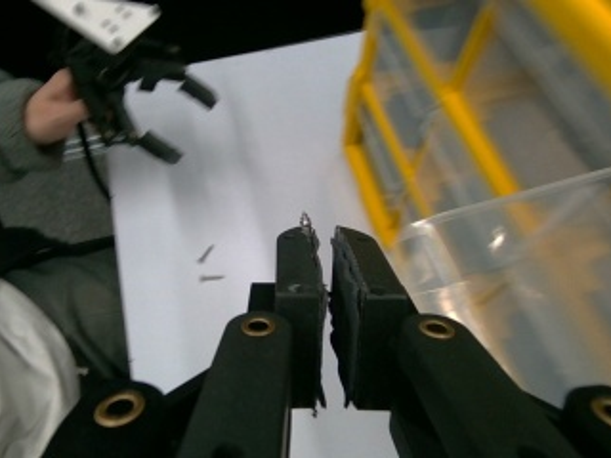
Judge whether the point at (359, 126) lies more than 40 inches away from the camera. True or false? false
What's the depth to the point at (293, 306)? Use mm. 76 millimetres
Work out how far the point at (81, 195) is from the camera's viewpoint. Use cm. 127.6 centimetres
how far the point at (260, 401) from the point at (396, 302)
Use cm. 3.3 centimetres
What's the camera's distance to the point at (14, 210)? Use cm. 123.8 centimetres
